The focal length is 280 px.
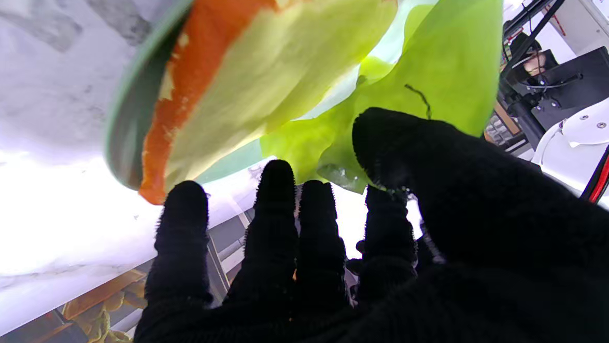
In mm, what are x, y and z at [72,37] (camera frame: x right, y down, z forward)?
(-59, -34, 71)

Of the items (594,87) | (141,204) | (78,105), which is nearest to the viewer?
(78,105)

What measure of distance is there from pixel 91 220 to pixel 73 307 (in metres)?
0.294

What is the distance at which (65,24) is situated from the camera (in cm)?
6.7

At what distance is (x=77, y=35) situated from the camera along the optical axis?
71mm

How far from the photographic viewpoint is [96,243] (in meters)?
0.213

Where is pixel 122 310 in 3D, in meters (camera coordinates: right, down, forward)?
(-0.275, 0.209, 0.423)

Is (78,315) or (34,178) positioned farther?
(78,315)

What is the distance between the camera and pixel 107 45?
0.256 ft

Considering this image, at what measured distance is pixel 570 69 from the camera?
2.615 feet

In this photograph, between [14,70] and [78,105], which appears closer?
[14,70]

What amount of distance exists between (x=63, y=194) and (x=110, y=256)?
169 millimetres

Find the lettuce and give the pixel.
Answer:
[437, 63]

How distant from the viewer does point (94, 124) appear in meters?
0.104

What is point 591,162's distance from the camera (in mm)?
269

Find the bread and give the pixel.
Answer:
(282,73)

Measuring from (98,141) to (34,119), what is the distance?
0.028 m

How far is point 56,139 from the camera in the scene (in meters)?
0.101

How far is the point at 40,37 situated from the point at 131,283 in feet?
1.598
